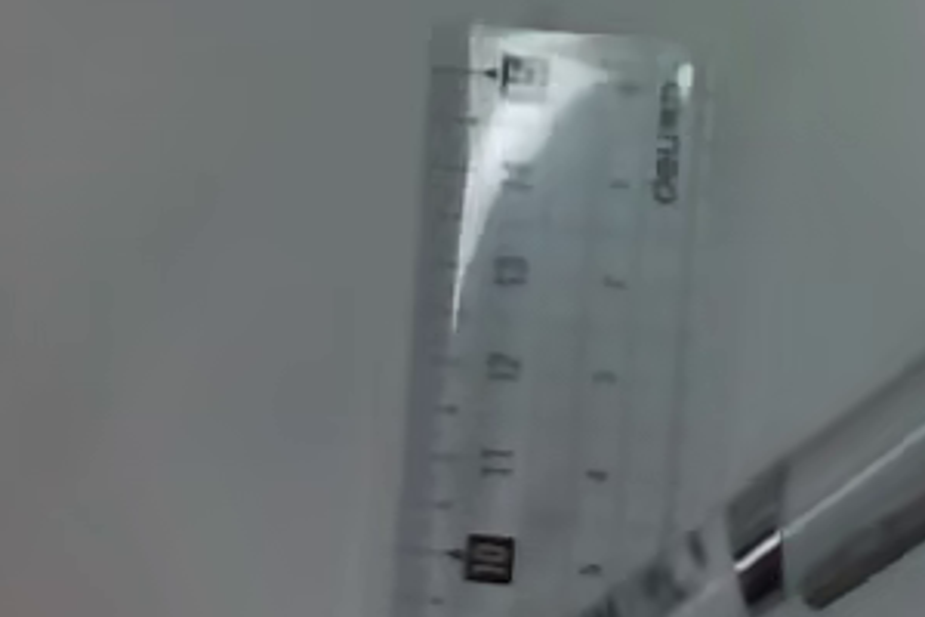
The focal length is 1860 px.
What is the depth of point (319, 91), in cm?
21.4
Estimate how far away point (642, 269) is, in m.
0.20
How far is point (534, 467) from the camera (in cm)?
19.9
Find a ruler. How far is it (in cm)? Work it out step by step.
Pixel: (553, 331)
Endpoints: (412, 399), (682, 420)
Span in the image = √((682 − 412)² + (420 − 399)²) = 271 px
True span ≈ 2.9 cm
Depth = focal length × true span ÷ span in the image = 1860 × 2.9 ÷ 271 = 19.9 cm
